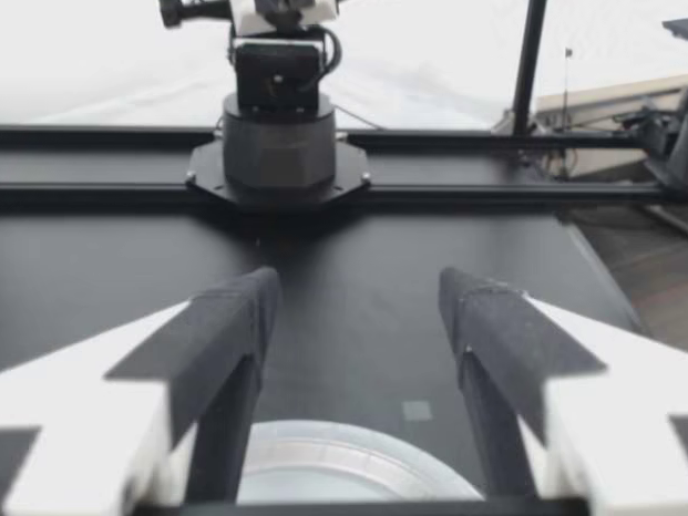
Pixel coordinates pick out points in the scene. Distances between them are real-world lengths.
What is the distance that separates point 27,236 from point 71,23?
1.246 feet

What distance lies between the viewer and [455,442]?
1.570 feet

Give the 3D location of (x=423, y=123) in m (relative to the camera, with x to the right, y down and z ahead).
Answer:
(0.112, -0.190, 0.991)

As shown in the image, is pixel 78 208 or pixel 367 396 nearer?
pixel 367 396

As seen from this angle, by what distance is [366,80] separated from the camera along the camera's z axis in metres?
1.079

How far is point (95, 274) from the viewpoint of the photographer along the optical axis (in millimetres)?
647

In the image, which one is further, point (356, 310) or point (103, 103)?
point (103, 103)

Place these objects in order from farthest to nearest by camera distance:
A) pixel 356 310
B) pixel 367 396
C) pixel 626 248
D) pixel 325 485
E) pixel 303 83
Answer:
pixel 626 248 > pixel 303 83 > pixel 356 310 > pixel 367 396 > pixel 325 485

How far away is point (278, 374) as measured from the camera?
1.756ft

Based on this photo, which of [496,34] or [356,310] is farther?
[496,34]

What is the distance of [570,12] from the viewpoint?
4.444 ft

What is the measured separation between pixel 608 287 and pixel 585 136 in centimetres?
33.8

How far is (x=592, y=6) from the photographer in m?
1.354

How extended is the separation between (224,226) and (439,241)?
21.9cm

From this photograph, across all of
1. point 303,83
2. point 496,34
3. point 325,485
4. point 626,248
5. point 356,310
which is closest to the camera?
point 325,485

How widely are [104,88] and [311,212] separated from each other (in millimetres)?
453

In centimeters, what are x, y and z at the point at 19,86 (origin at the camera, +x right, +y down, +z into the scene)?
(-43.6, -23.1, 96.5)

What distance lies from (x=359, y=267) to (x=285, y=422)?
0.226 m

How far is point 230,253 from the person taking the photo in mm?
683

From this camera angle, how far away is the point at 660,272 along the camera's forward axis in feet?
6.667

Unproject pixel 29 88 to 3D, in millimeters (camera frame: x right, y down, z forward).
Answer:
(-426, -231, 971)

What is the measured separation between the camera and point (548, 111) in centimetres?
97.5

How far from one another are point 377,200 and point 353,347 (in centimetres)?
25.4
